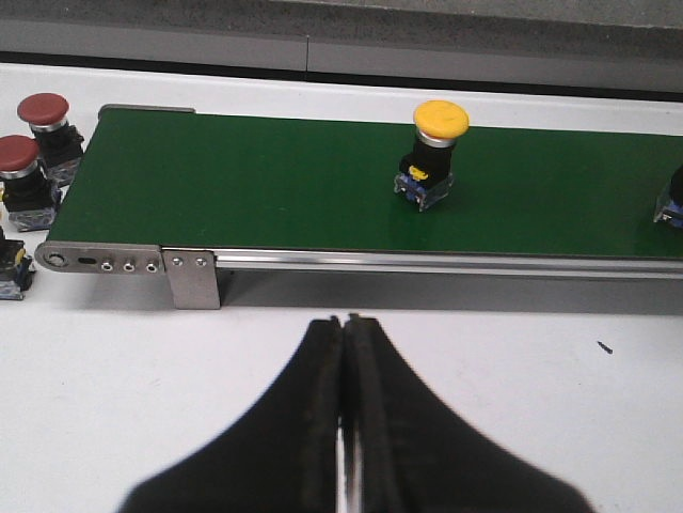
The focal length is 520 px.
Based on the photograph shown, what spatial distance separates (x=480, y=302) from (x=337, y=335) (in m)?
0.340

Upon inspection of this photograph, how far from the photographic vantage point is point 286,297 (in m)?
0.415

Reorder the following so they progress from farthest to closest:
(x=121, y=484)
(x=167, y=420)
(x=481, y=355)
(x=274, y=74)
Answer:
(x=274, y=74) → (x=481, y=355) → (x=167, y=420) → (x=121, y=484)

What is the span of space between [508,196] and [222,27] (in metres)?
0.359

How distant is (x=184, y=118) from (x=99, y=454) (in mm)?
262

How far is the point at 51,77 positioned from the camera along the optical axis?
576 mm

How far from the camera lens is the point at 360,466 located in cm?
8.0

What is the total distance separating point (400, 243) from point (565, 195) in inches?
5.87

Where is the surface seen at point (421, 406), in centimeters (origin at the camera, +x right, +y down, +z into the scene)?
(1.2, 2.6, 7.9)

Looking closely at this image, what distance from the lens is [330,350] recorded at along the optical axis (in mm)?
102

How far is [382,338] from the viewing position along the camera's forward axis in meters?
0.105

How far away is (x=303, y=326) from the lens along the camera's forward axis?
15.71 inches

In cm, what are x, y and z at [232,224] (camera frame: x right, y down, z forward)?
(-7.8, -0.6, 36.8)

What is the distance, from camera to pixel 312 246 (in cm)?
36.1

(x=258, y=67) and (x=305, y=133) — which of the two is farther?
(x=258, y=67)

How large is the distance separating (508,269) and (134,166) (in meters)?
0.289

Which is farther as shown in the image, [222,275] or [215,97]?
[215,97]

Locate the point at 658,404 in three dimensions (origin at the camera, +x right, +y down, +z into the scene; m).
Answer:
(0.230, 0.125, 0.383)

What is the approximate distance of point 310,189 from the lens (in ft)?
1.309

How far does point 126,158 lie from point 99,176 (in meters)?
0.026

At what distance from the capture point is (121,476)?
1.047ft

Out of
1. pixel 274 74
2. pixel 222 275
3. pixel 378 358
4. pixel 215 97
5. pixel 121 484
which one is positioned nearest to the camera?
pixel 378 358

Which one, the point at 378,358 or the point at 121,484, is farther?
the point at 121,484
